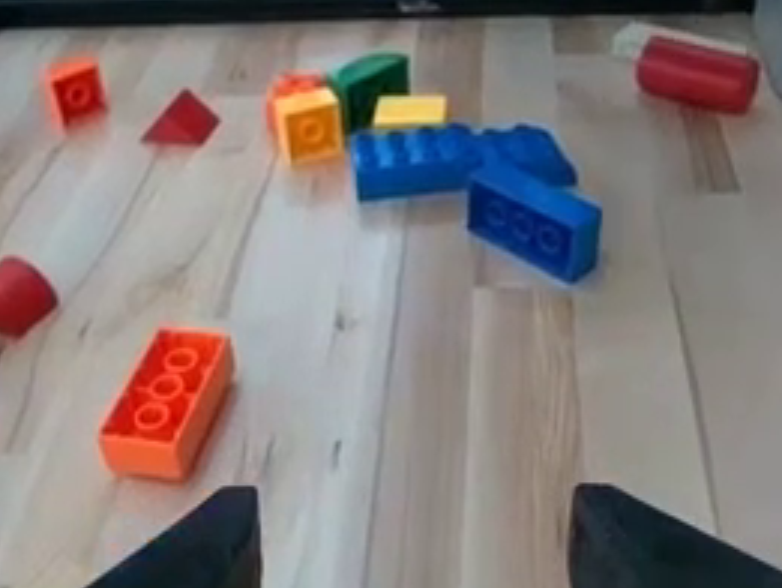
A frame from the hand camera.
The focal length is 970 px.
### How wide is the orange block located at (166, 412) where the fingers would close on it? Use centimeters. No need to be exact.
My estimate is 4 centimeters.

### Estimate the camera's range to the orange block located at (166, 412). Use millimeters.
Estimated at 370 millimeters.

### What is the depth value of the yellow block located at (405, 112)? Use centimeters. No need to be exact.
The yellow block located at (405, 112) sits about 53 centimeters away.

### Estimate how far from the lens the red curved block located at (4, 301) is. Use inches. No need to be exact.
I'd say 17 inches.

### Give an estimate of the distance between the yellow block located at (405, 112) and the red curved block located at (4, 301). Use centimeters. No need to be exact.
About 24 centimeters apart.

